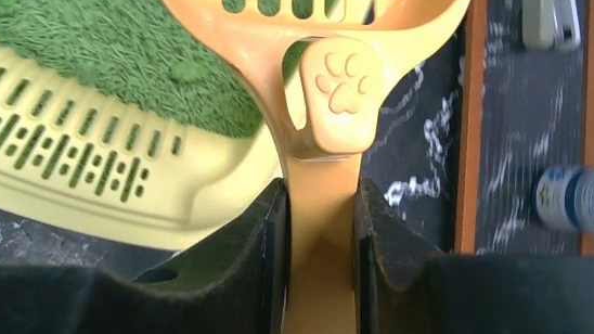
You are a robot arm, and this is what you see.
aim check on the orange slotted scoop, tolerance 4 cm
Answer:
No.
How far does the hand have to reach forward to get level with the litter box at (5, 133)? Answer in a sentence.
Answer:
The litter box is 7.5 cm ahead.
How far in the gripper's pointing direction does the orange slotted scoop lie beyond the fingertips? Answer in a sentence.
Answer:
I'd say 0.6 cm.
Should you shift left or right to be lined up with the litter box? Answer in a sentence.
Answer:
The answer is left.
